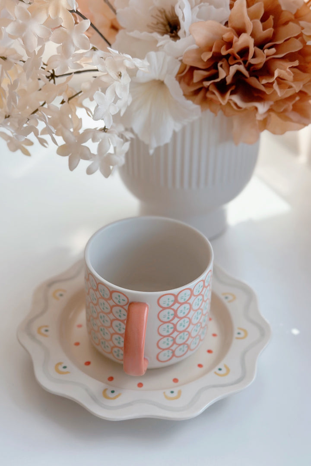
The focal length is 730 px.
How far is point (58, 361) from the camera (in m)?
0.483
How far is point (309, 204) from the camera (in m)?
0.691
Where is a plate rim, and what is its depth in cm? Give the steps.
Location: (140, 402)
Endpoints: (30, 355), (256, 363)
Size in pixels = √((256 - 30)² + (363 - 355)²) = 226 px
Actual size ≈ 14.5 cm
Distance from the camera = focal length × actual size / size in pixels = 730 × 14.5 / 226 = 46.8 cm
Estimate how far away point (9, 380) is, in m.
0.491
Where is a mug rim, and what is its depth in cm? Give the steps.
Location: (139, 291)
Endpoints: (84, 256), (213, 255)
Size in pixels = √((213 - 84)² + (256 - 255)²) = 129 px
Actual size ≈ 8.4 cm
Distance from the camera = focal length × actual size / size in pixels = 730 × 8.4 / 129 = 47.5 cm
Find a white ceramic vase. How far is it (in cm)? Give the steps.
Location: (191, 173)
Endpoints: (131, 191), (257, 153)
Size in pixels = √((257 - 131)² + (191 - 153)²) = 132 px
Actual size ≈ 10.5 cm
Distance from the camera = focal length × actual size / size in pixels = 730 × 10.5 / 132 = 58.1 cm
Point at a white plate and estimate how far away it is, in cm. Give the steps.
Location: (157, 385)
Endpoints: (23, 346), (256, 357)
Size in pixels = √((256 - 23)² + (357 - 346)²) = 233 px
Actual size ≈ 15.7 cm
Distance from the camera = focal length × actual size / size in pixels = 730 × 15.7 / 233 = 49.2 cm
